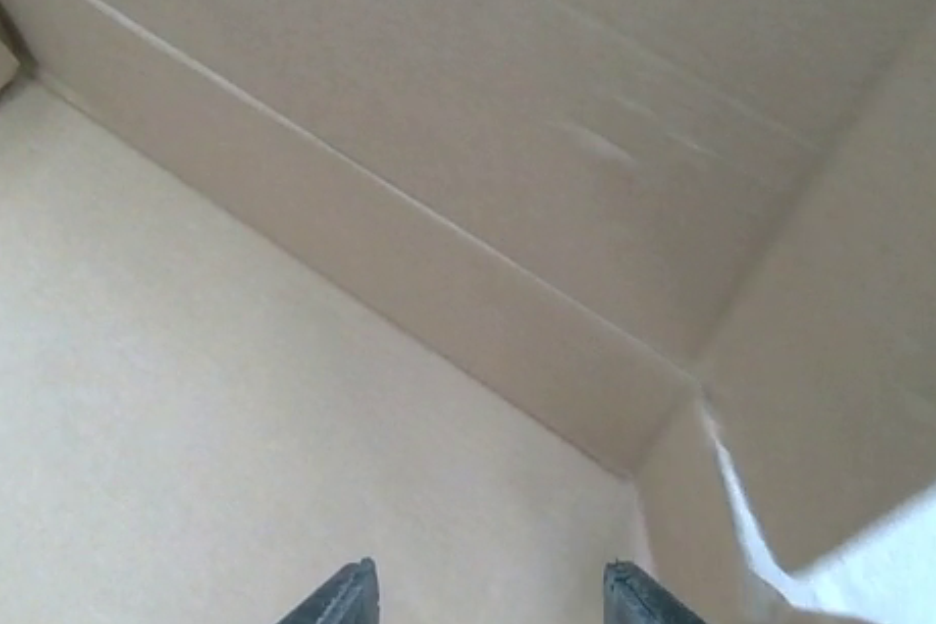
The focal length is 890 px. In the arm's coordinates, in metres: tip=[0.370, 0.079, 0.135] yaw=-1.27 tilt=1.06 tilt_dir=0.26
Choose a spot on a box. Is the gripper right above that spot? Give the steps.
Box: pixel (496, 245)
Where the gripper would land: (468, 585)
Offset right in the picture ≈ 0.003 m
Offset up in the picture ≈ 0.079 m
Picture right, in the arm's axes = (cos(yaw), sin(yaw)) = (cos(-1.27), sin(-1.27)) = (0.296, -0.955)
Picture up, in the arm's axes = (-sin(yaw), cos(yaw)) = (0.955, 0.296)
Move = offset right × picture right + offset up × picture up = 0.003 × (0.296, -0.955) + 0.079 × (0.955, 0.296) = (0.076, 0.021) m
Target = tip + move = (0.370, 0.079) + (0.076, 0.021) = (0.446, 0.100) m
Distance to move = √(0.076² + 0.021²) = 0.079 m
Lined up (within 0.02 m)? 0.079 ≥ 0.02, so no
